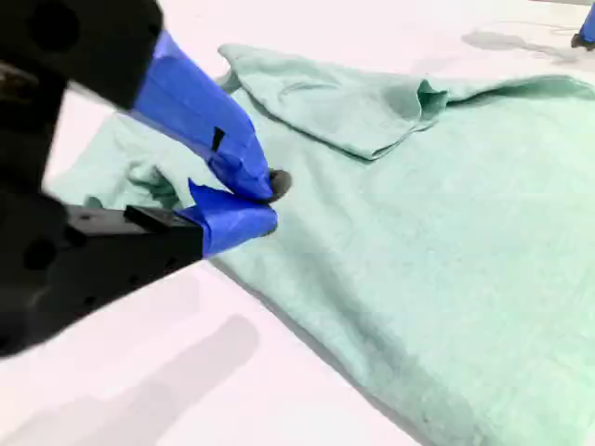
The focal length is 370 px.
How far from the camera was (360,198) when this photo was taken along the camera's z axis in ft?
0.519

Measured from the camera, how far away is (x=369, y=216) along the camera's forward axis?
150mm

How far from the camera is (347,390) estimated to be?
10.6cm

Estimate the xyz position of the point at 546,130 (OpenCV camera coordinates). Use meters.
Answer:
(0.129, -0.051, 0.190)

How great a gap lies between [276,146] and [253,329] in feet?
0.353

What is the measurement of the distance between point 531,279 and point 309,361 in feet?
0.264

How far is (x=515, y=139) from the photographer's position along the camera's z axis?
18.6 centimetres

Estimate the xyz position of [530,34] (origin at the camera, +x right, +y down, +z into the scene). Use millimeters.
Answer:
(200, -169, 316)

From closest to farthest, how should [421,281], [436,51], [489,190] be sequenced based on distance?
[421,281] → [489,190] → [436,51]

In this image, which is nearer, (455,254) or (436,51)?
(455,254)

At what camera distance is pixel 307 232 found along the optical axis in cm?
14.4

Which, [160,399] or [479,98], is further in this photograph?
[479,98]

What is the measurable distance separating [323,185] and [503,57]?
0.712ft

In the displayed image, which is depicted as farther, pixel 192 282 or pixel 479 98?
pixel 479 98

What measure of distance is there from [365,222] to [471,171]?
0.203 ft

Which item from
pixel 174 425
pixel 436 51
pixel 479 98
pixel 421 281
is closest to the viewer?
pixel 174 425

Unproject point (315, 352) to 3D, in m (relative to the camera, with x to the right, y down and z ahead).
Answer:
(0.005, 0.039, 0.115)

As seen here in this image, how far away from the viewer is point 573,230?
137 mm

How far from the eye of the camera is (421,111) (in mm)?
206

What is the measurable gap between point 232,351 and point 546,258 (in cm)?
11.3

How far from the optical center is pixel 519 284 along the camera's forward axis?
4.83 inches

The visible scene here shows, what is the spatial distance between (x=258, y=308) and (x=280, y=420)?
0.038 meters

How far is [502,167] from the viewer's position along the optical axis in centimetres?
16.9
